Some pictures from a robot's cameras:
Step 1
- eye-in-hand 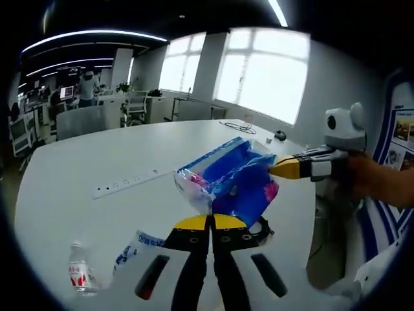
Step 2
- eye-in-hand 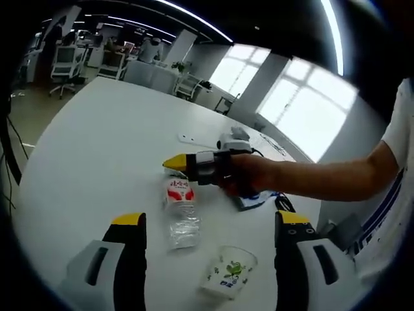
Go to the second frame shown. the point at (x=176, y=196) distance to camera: 20.4 cm
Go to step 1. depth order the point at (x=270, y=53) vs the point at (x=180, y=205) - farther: the point at (x=270, y=53)
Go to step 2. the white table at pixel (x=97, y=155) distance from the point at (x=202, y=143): 38.5 cm
